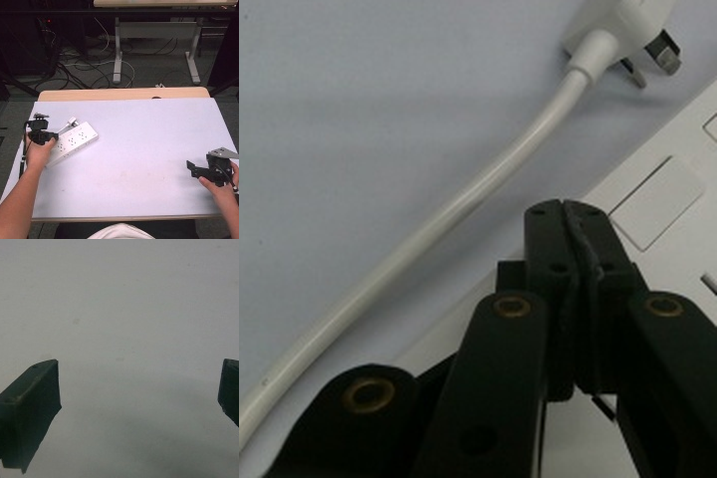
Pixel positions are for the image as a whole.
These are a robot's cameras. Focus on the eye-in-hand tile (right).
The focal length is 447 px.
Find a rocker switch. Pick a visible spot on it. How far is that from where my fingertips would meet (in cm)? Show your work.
Where the fingertips would meet: pixel (570, 244), depth ≈ 11.2 cm
Rocker switch: pixel (658, 202), depth ≈ 12.5 cm
Forward = object depth − fingertip depth = 12.5 − 11.2 = 1.3 cm
Right of the fingertips ≈ 2.6 cm
Down from the fingertips ≈ -1.2 cm
Total distance = √(forward² + right² + down²) = √(1.3² + 2.6² + (-1.2)²) = 3.1 cm
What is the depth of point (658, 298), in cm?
7.6
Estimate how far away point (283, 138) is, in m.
0.138
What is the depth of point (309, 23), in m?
0.151
